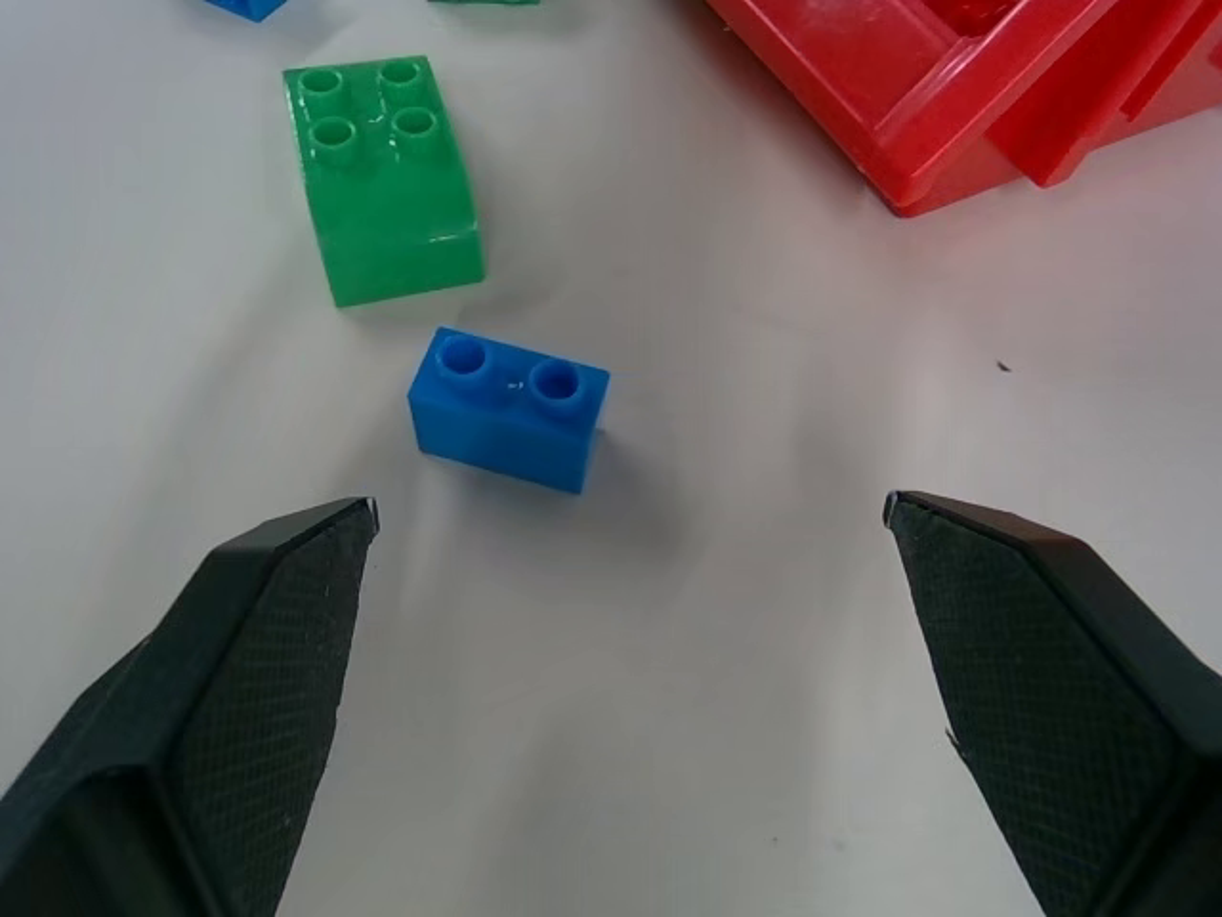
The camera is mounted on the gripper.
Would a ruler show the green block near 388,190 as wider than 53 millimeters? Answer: no
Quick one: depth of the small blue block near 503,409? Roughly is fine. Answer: 13 centimeters
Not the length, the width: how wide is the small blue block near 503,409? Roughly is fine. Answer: 3 centimeters
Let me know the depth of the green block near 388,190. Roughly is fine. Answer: 16 centimeters
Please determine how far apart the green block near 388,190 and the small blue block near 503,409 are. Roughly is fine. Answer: 6 centimeters
